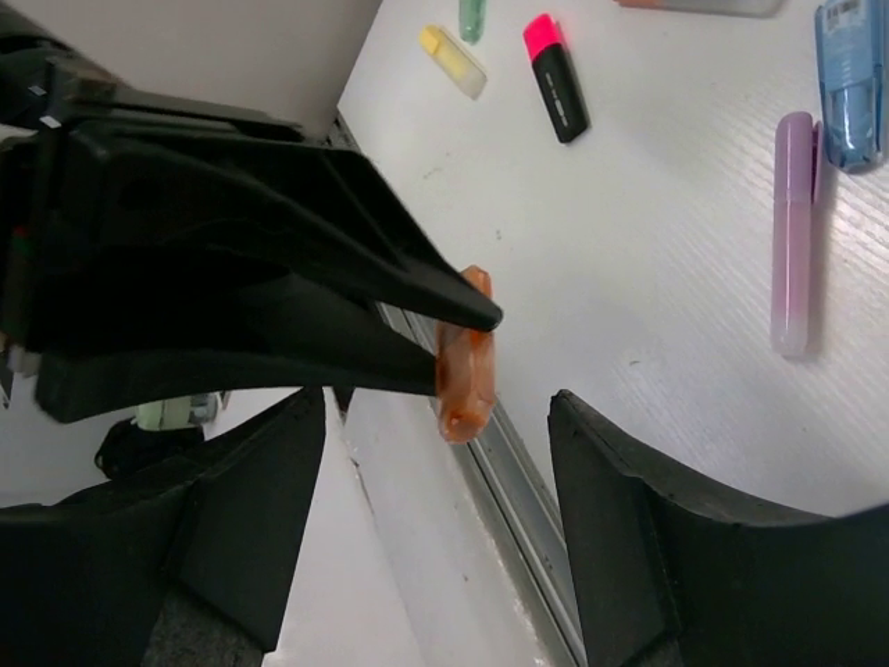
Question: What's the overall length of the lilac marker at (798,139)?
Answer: That's around 0.117m.

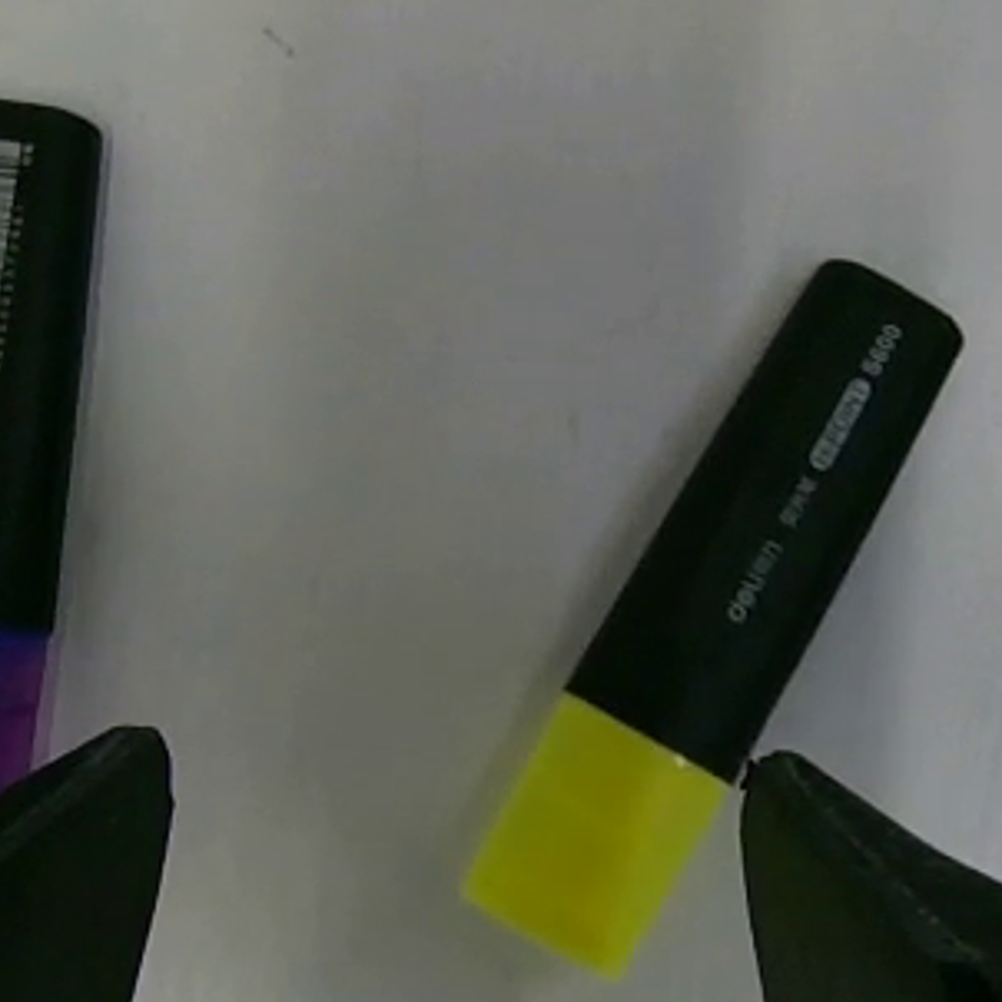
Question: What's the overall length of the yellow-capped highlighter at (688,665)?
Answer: That's around 0.104m.

